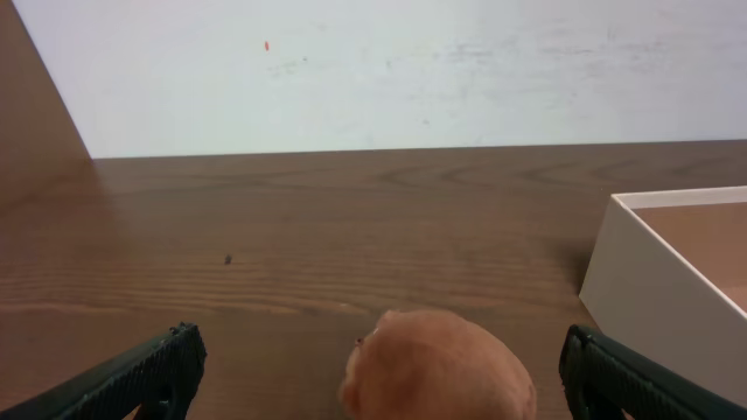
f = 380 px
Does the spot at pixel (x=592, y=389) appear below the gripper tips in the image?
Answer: Yes.
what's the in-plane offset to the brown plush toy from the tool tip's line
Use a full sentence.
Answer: You point straight at the brown plush toy after moving 3.0 cm right and 8.3 cm down.
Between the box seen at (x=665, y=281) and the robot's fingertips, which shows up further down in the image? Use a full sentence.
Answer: In the image, the robot's fingertips appear further down.
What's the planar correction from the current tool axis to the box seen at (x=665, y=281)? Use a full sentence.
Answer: The sideways and vertical offset from the gripper's axis to the box seen at (x=665, y=281) is 17.6 cm right and 6.7 cm down.
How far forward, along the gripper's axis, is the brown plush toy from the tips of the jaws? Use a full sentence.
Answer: In the pointing direction, the distance still to close between the jaws and the brown plush toy is 6.4 cm.
